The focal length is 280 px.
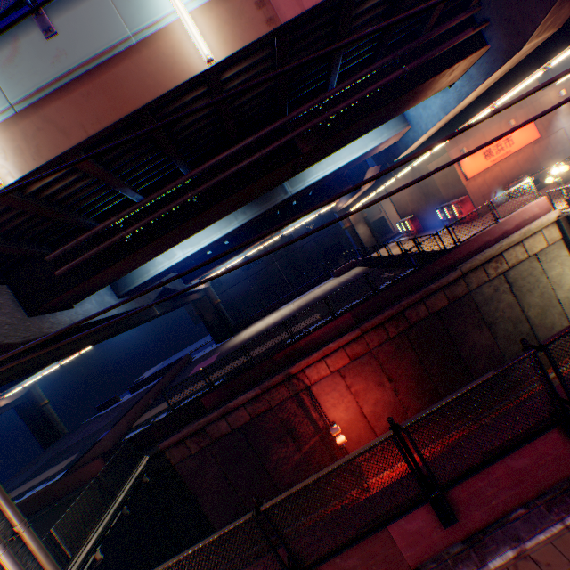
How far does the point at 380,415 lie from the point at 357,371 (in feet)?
8.98

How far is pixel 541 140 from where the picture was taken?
75.0 feet

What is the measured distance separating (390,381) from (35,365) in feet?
51.2

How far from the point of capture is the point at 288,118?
29.5ft

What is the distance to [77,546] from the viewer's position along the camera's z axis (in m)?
9.67

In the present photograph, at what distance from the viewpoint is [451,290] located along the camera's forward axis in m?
15.0

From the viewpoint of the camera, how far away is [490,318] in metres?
15.2

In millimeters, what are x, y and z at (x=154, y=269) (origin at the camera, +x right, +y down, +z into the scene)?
(-6785, -810, 14820)

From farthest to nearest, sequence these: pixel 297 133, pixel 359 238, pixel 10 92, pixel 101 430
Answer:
pixel 359 238, pixel 101 430, pixel 297 133, pixel 10 92

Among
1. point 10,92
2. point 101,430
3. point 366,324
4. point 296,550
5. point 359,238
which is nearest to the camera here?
point 296,550

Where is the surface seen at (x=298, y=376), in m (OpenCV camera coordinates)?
(0.72, 4.79, 14.95)

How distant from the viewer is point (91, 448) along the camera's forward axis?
17.7 meters

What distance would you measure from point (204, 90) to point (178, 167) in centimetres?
305

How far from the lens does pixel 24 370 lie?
986 cm

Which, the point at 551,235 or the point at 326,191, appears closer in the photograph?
the point at 551,235

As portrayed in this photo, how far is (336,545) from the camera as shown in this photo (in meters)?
4.12

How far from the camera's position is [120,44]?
5.79 metres

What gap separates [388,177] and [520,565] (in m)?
22.6

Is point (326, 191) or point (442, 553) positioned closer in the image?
point (442, 553)

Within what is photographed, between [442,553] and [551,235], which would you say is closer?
[442,553]

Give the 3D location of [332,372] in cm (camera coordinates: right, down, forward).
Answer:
(252, 463, 1505)

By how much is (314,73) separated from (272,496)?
19078 millimetres

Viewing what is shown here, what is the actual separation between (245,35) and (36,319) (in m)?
10.6
